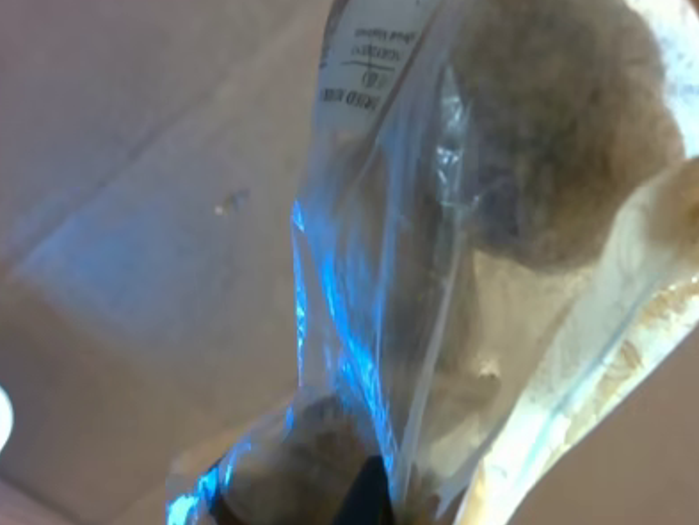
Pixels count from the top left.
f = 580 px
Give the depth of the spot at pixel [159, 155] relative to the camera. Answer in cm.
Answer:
About 28.5 centimetres.
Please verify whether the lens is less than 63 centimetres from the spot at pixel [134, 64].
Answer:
yes
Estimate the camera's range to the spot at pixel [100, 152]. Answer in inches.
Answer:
It's 11.3 inches away.
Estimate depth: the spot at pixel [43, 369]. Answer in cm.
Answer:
Close to 33.8 centimetres.
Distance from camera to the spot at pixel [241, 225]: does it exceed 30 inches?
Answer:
no
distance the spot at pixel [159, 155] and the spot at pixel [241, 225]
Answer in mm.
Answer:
Somewhere around 49 millimetres.
